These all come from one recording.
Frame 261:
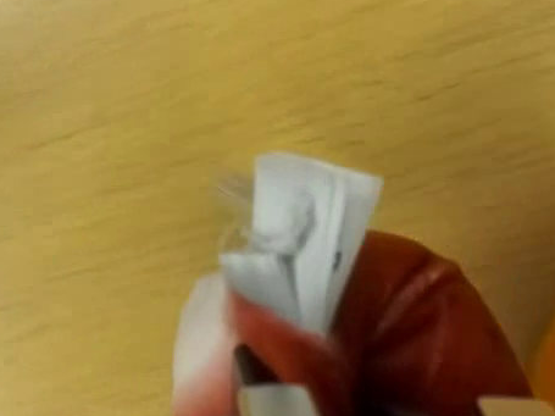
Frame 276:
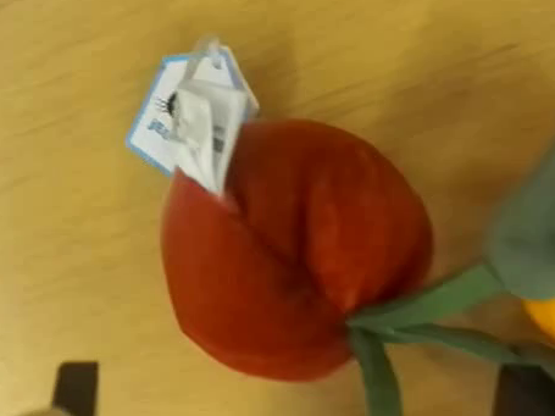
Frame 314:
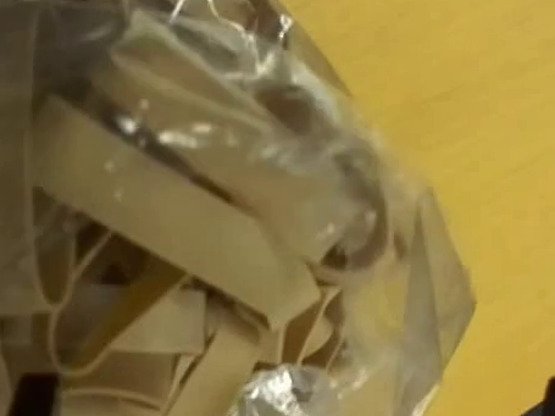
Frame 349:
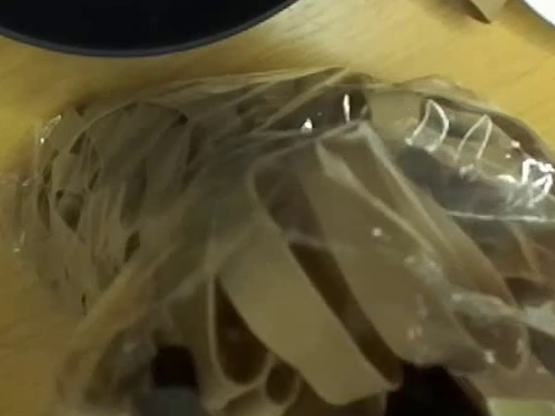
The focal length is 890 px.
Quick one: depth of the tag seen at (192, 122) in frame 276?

8.8 in

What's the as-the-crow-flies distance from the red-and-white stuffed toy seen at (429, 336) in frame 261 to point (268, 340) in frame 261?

1.1 in

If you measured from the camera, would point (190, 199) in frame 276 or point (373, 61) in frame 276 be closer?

point (190, 199) in frame 276

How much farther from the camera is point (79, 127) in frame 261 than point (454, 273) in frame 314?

2.9 in

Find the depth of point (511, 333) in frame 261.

10.7 in

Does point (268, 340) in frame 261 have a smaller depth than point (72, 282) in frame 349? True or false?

true

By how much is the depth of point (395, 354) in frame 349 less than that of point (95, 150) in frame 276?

6.3 in

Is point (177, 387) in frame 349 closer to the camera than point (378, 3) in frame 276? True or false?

true

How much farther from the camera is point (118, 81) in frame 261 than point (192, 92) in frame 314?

5.3 in

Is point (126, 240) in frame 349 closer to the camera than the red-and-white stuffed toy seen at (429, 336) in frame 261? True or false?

false

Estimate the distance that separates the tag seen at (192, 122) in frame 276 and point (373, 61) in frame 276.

3.4 in

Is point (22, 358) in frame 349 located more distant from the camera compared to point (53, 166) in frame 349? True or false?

true

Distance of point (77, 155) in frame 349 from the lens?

10.6 in

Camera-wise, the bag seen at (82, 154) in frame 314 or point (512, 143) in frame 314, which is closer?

the bag seen at (82, 154) in frame 314

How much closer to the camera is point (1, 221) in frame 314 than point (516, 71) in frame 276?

5.5 in

